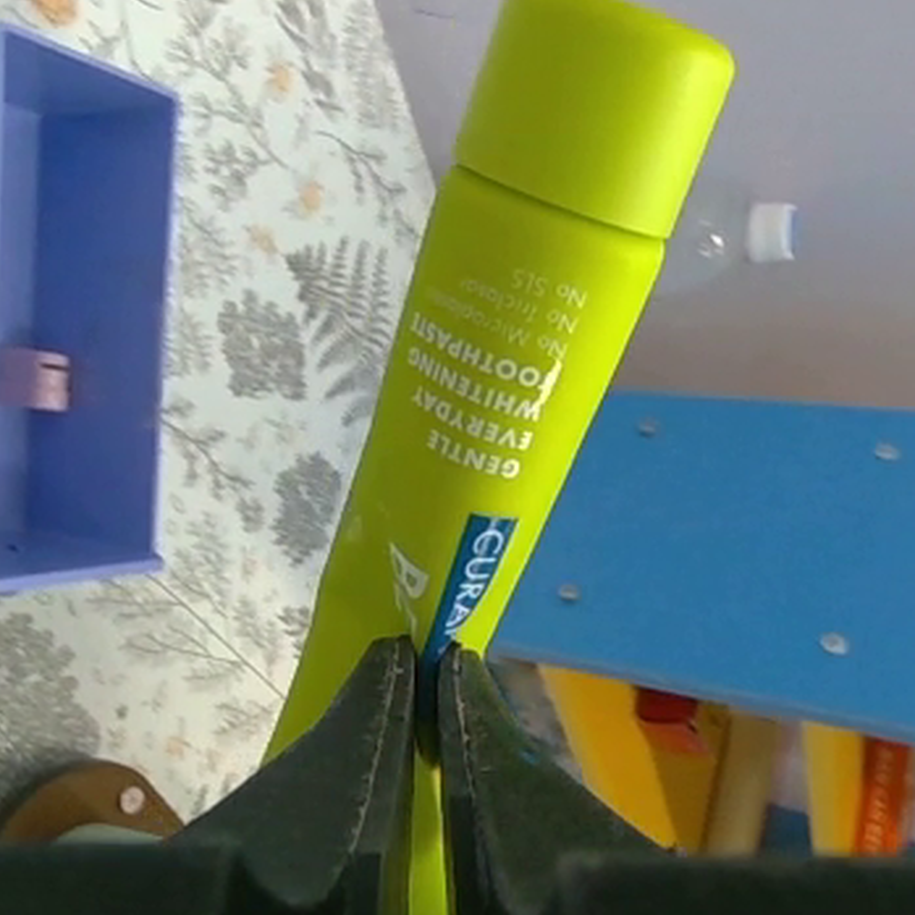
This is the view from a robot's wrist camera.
Operator: Is a tube in the frame? (Y/N)
Robot: Y
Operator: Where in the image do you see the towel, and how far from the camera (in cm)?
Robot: I don't see the towel anywhere in the frame.
